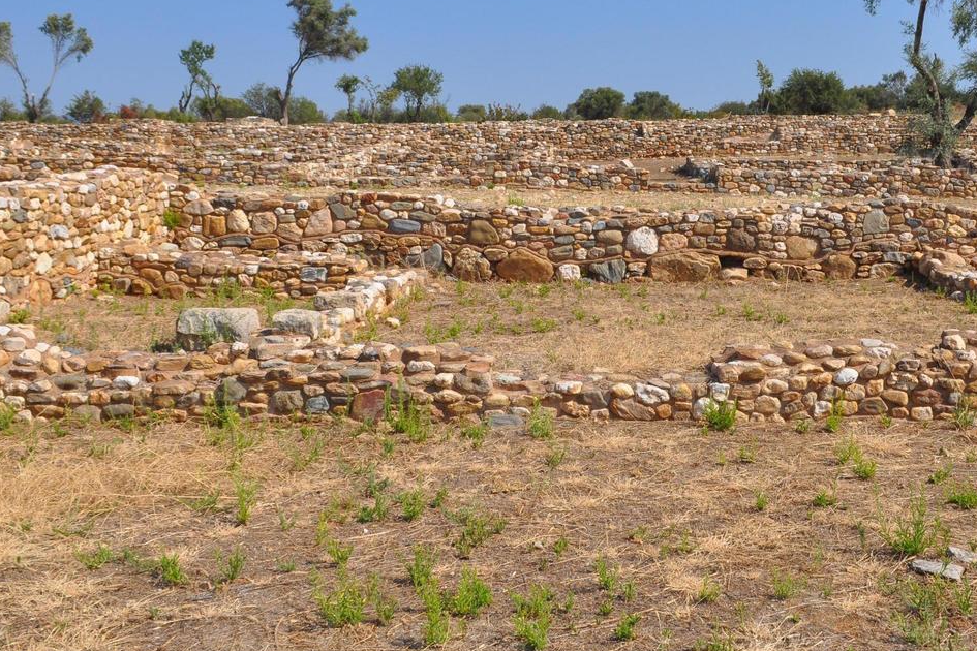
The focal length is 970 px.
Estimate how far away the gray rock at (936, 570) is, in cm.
469.5
